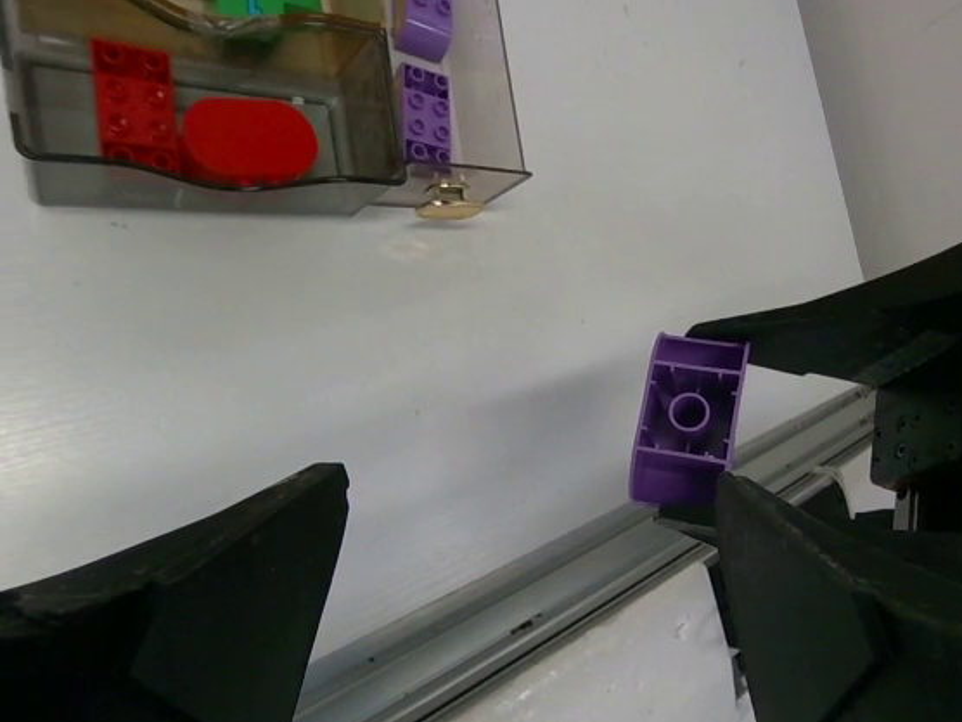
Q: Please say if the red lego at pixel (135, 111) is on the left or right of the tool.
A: left
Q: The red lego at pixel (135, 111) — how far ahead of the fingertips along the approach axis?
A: approximately 22.3 cm
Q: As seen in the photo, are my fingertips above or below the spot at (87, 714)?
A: above
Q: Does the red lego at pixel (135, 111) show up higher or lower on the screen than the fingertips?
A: higher
